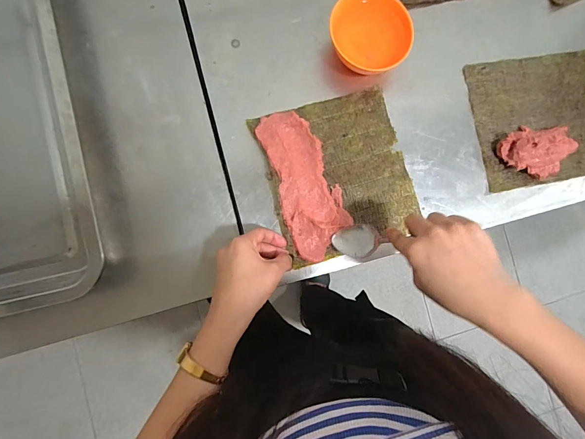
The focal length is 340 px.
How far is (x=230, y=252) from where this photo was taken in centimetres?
36.7

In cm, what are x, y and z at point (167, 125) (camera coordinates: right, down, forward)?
(-15.3, -11.7, 44.4)

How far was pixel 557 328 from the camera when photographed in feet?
0.862

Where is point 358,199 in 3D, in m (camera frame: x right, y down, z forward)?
(0.089, -0.027, 0.441)

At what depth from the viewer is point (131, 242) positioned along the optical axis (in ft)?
1.507

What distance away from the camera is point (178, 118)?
0.445 meters

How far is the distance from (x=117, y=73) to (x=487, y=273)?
0.484 m

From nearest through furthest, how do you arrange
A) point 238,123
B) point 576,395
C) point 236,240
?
1. point 576,395
2. point 236,240
3. point 238,123

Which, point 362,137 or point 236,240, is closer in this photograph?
point 236,240

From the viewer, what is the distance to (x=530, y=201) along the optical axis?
0.455 m

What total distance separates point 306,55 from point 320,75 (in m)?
0.033

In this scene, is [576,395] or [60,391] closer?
[576,395]

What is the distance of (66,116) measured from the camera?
388mm

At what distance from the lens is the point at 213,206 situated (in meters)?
0.442

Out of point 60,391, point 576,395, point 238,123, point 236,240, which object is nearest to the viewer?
point 576,395

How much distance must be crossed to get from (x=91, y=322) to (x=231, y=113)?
30.1cm

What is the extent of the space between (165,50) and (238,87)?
0.101 metres

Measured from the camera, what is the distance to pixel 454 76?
0.464 meters

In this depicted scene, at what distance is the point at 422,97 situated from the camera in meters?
0.461

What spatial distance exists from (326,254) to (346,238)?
32 millimetres

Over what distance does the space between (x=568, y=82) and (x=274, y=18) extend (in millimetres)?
440

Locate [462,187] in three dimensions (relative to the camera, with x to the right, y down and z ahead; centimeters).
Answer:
(23.7, -4.5, 45.3)

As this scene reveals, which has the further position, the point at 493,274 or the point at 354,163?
the point at 354,163
